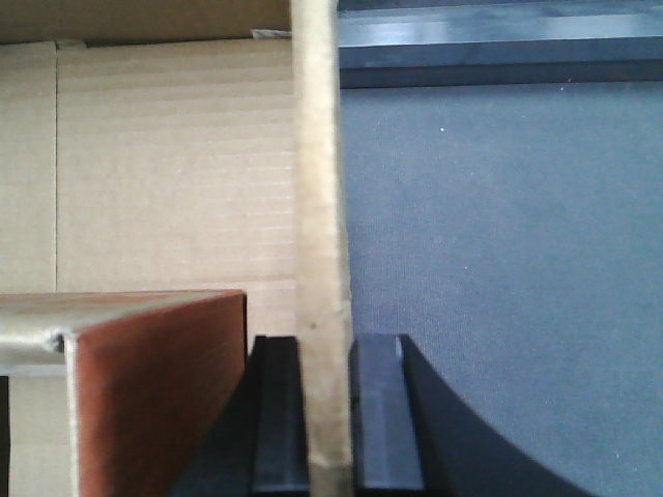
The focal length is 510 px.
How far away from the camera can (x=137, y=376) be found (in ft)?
0.420

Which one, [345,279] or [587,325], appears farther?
[587,325]

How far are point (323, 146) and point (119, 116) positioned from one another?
0.759ft

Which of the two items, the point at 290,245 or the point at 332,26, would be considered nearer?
the point at 332,26

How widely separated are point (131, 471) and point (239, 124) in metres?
0.194

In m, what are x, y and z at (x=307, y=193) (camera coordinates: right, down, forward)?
(-0.004, -0.007, 0.091)

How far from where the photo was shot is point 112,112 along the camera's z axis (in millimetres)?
284

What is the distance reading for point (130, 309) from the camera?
0.142m

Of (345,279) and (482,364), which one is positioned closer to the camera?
(345,279)

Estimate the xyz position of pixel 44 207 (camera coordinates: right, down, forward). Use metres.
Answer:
(-0.157, -0.013, 0.281)

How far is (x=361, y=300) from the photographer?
19.20 inches

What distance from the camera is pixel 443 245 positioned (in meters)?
0.574

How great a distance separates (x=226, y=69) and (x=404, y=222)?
331mm

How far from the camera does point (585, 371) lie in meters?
0.485

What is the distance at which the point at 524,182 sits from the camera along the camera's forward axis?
24.60 inches

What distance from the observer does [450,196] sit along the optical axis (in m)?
0.613

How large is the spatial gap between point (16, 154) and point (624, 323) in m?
0.535

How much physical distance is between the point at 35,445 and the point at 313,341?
0.781 ft

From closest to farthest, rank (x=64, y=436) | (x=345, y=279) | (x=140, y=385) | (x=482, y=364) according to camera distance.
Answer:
(x=345, y=279) → (x=140, y=385) → (x=64, y=436) → (x=482, y=364)

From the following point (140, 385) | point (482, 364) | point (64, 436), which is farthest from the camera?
point (482, 364)

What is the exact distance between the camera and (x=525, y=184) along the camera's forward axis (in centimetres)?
62.3

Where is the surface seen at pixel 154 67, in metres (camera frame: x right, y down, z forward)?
(-0.098, -0.092, 0.285)

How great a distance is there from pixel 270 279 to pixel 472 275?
1.105ft
